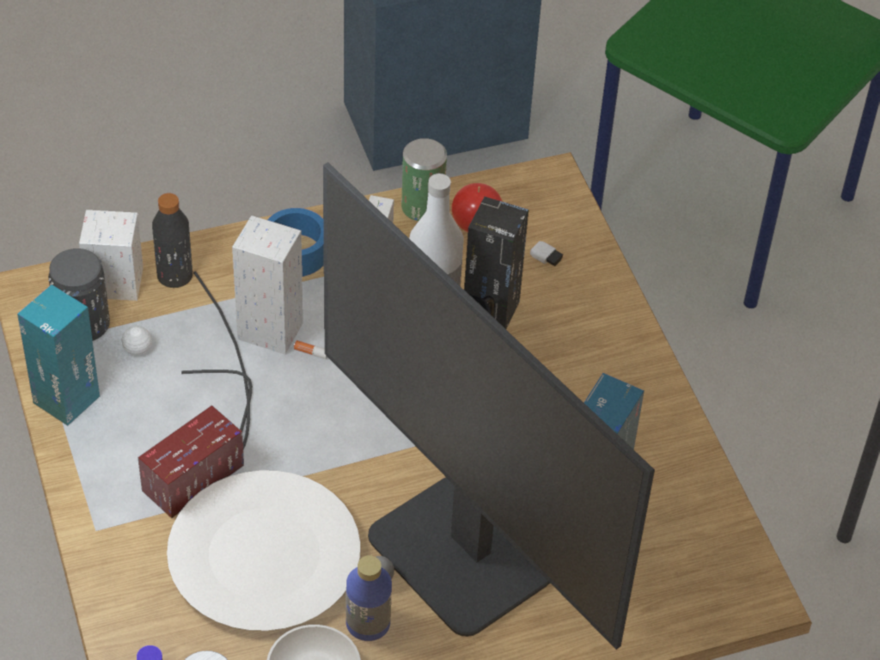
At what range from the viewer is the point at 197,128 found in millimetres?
4466

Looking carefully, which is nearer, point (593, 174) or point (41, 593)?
point (41, 593)

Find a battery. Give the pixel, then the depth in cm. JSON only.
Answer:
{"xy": [309, 349], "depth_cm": 305.9}

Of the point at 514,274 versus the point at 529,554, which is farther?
the point at 514,274

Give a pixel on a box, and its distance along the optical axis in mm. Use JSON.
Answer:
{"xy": [268, 284], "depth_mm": 2961}

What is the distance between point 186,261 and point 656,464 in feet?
2.466

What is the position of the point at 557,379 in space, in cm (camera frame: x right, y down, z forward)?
(13.3, 5.6, 239.7)

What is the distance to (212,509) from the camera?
2873 millimetres

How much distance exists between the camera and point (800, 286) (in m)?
4.240

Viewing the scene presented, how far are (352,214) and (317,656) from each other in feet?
1.913

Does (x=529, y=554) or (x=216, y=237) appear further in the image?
(x=216, y=237)

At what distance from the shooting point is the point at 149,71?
15.004 feet

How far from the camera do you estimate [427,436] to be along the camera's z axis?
2741 mm

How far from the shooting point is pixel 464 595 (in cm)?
279.9

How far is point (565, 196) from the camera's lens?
3.294 meters

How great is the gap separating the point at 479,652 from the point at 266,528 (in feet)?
1.121

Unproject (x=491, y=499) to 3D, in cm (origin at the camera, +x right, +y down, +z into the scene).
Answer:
(6.5, 21.5, 267.7)

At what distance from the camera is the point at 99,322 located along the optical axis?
304.4cm

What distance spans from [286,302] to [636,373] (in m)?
0.518
